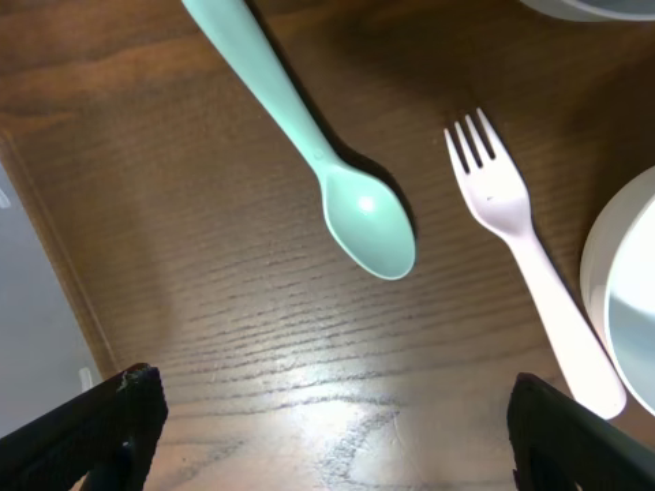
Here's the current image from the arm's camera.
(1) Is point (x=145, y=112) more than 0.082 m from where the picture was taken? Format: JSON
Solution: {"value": true}
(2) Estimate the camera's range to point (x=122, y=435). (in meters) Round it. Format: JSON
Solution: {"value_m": 0.08}
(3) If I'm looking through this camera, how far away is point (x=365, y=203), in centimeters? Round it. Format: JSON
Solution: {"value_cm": 19}
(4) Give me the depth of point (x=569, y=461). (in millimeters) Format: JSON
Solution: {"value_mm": 68}
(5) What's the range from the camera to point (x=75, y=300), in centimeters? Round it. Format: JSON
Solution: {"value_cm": 23}
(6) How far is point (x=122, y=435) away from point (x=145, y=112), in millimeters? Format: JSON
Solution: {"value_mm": 162}
